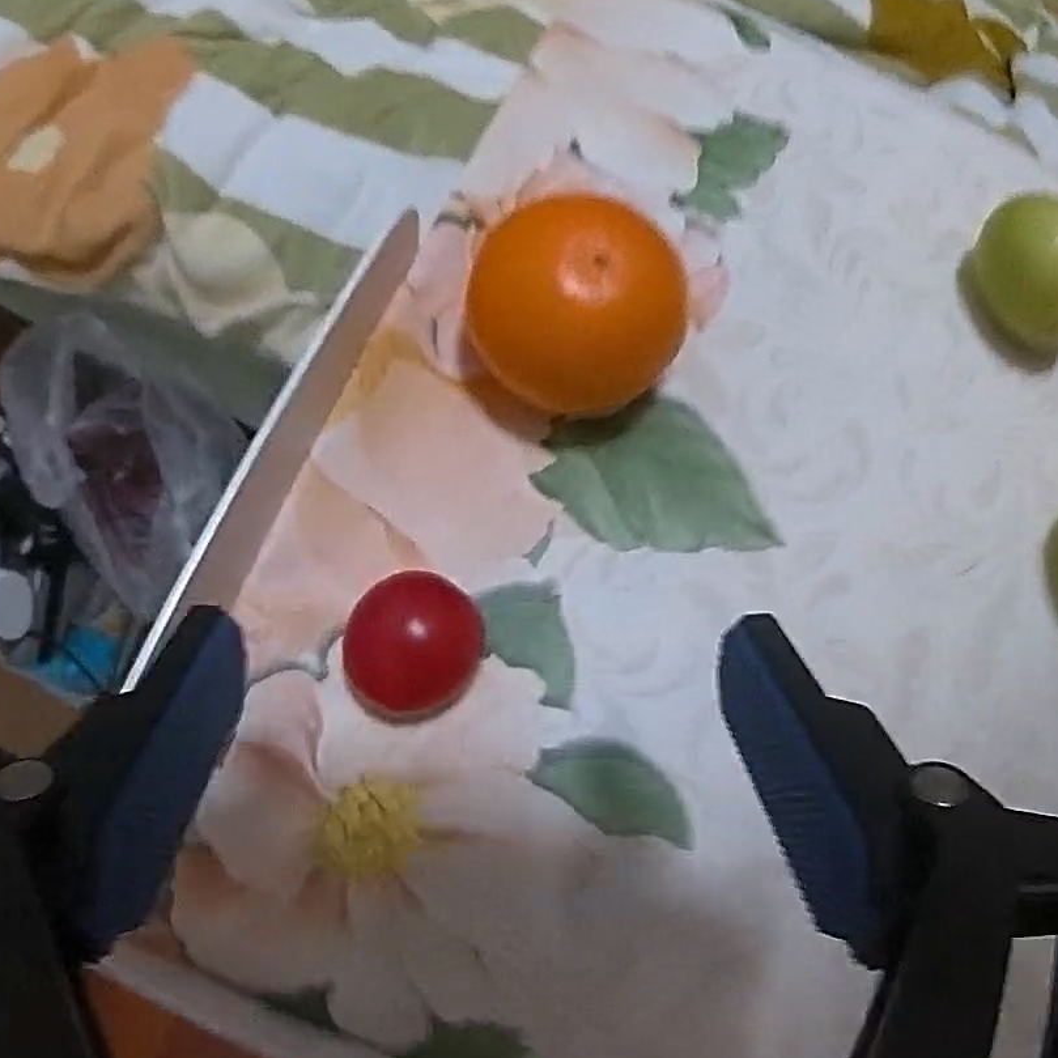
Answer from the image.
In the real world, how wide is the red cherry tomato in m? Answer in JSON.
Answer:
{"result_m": 0.032}
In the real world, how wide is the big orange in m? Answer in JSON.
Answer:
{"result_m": 0.057}
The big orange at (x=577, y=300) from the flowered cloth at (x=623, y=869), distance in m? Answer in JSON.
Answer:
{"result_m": 0.138}
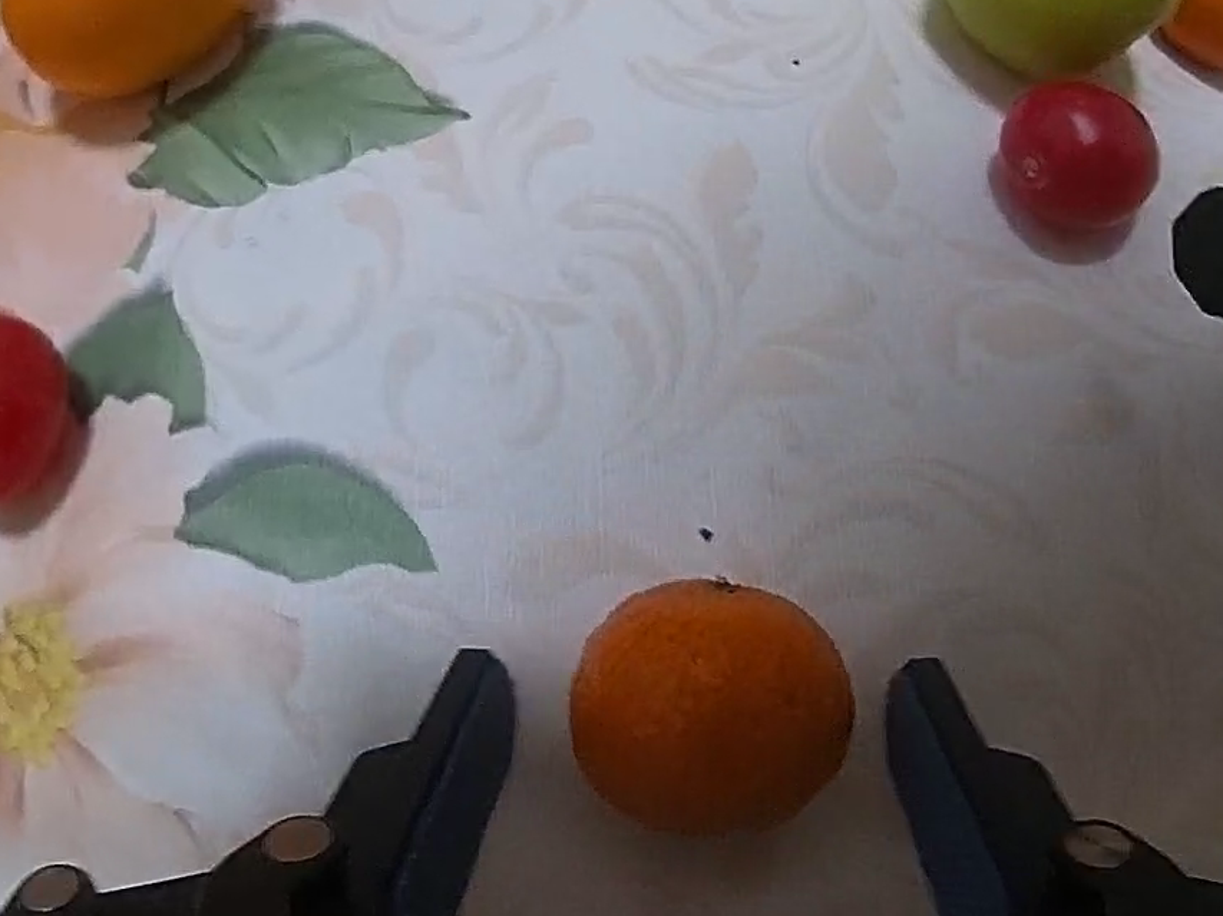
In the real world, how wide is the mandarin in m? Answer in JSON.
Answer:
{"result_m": 0.035}
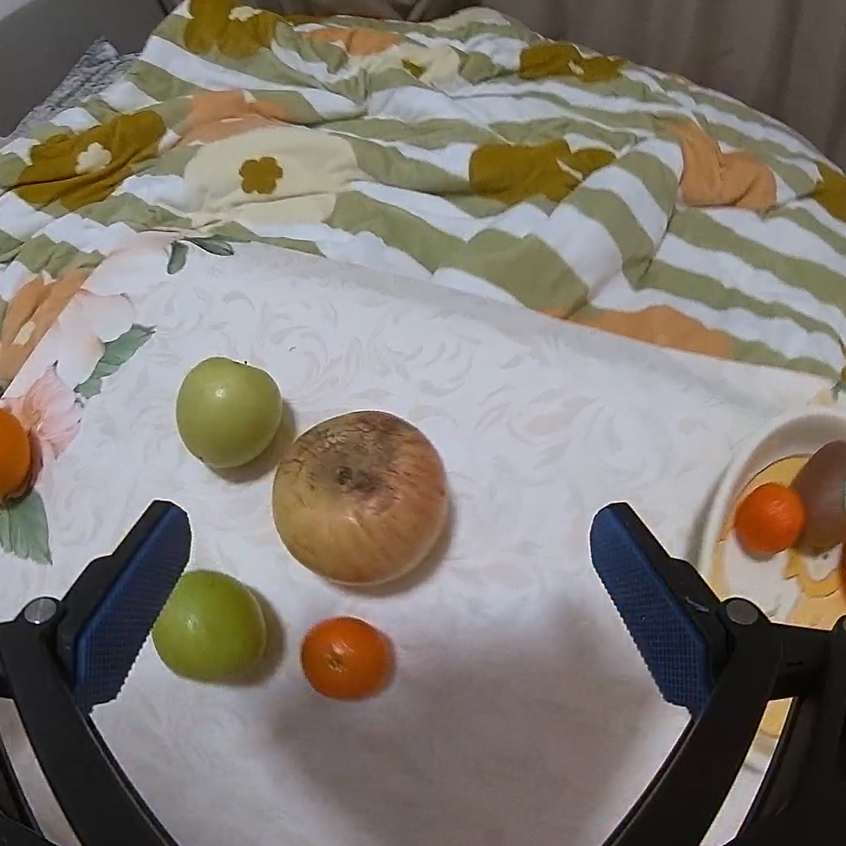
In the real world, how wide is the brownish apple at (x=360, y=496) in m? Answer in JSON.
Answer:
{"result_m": 0.069}
